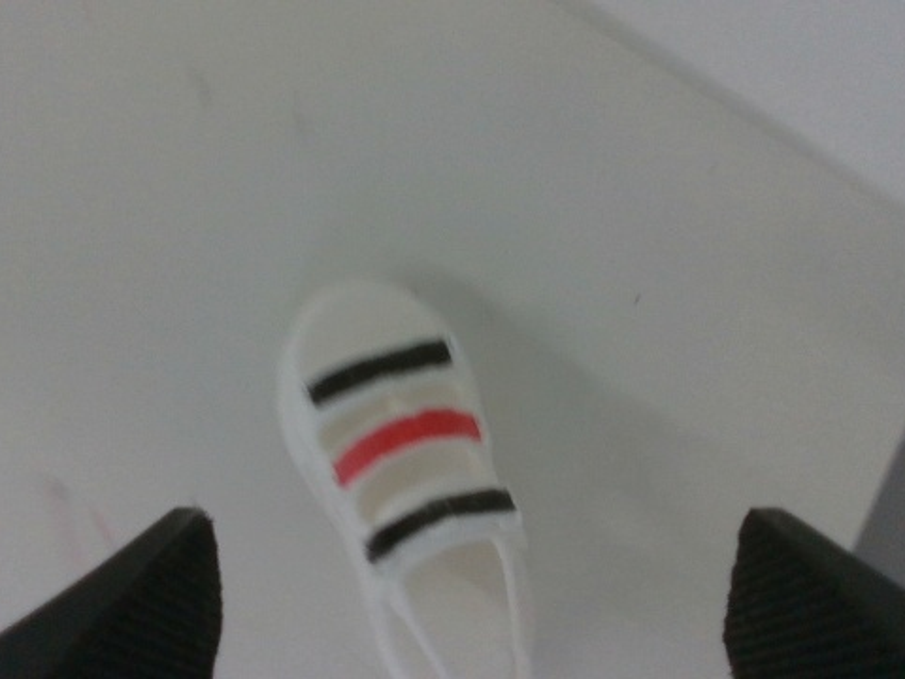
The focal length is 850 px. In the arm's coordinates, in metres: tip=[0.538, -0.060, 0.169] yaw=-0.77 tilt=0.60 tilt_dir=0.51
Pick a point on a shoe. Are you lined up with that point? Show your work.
Shoe: at (402, 463)
Where the gripper would land if lowered straight down: (380, 557)
Offset right in the image ≈ 0.005 m
Offset up in the image ≈ 0.025 m
Image right, in the arm's axes = (cos(yaw), sin(yaw)) = (cos(-0.77), sin(-0.77)) = (0.718, -0.696)
Image up, in the arm's axes = (-sin(yaw), cos(yaw)) = (0.696, 0.718)
Move = offset right × image right + offset up × image up = 0.005 × (0.718, -0.696) + 0.025 × (0.696, 0.718) = (0.021, 0.014) m
Target = tip + move = (0.538, -0.060) + (0.021, 0.014) = (0.559, -0.046) m
Length of the move = √(0.021² + 0.014²) = 0.025 m
Lined up (within 0.02 m)? 0.025 ≥ 0.02, so no
